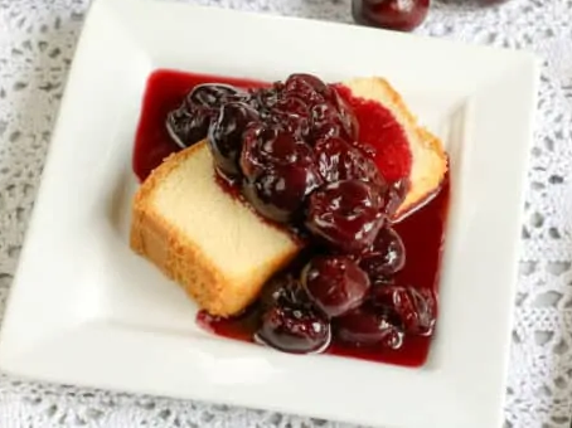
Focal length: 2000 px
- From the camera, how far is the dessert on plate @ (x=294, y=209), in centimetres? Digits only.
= 58
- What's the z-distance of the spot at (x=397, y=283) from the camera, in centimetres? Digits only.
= 60
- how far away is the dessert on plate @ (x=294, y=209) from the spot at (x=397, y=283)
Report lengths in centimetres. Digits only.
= 4
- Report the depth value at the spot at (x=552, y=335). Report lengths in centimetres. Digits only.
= 61
